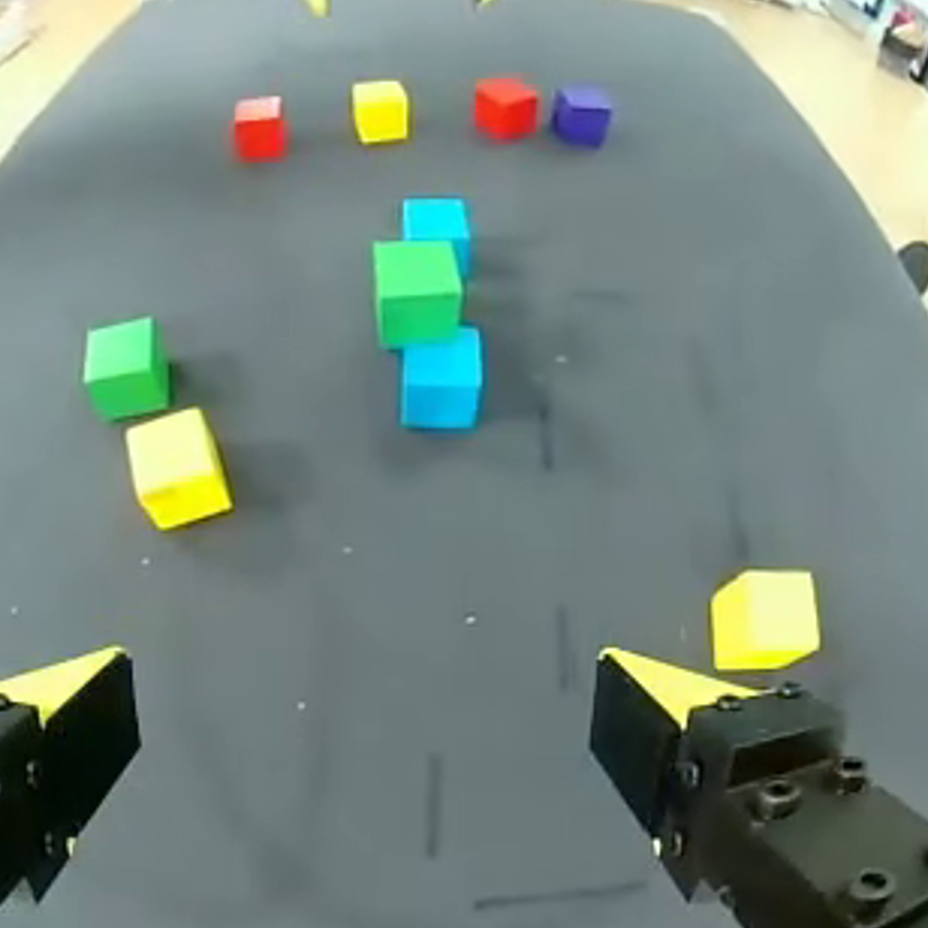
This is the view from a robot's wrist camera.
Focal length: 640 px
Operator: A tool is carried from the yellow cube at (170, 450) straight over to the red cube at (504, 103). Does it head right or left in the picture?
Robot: right
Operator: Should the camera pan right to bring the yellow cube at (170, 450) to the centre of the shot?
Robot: no
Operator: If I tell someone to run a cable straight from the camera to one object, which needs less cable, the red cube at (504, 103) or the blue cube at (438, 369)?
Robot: the blue cube
